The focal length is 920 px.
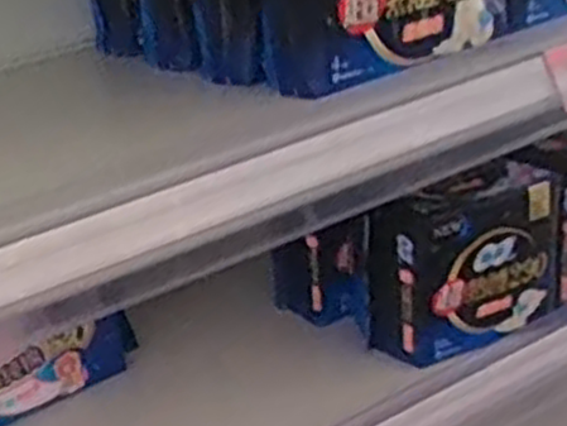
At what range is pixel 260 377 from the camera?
0.73 meters

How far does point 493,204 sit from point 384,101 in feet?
0.42

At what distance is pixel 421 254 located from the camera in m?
0.61

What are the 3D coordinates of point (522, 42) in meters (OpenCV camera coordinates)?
(0.139, -0.099, 0.577)

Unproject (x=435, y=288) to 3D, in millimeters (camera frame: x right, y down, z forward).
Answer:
(98, 50, 618)

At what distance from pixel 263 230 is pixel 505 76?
164mm

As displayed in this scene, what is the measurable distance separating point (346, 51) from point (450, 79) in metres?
0.07

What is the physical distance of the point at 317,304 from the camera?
0.70m

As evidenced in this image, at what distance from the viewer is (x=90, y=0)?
702 mm

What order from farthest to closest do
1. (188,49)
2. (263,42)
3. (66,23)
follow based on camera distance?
(66,23) > (188,49) > (263,42)

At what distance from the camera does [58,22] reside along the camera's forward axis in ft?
2.31

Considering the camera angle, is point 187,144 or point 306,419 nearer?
point 187,144

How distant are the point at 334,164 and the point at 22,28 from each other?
12.61 inches

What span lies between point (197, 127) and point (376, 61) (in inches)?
4.43

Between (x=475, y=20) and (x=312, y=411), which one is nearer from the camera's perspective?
(x=475, y=20)

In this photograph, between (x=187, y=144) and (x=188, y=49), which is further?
(x=188, y=49)

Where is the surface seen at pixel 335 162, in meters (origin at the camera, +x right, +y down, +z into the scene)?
(0.026, -0.026, 0.496)

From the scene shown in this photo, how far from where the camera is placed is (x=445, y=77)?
551mm

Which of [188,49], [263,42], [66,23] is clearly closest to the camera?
[263,42]

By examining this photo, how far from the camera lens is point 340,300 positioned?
28.11 inches

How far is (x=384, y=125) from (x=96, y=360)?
273 millimetres

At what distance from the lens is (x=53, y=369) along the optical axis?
0.62 meters

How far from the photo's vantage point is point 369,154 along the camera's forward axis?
51.0cm
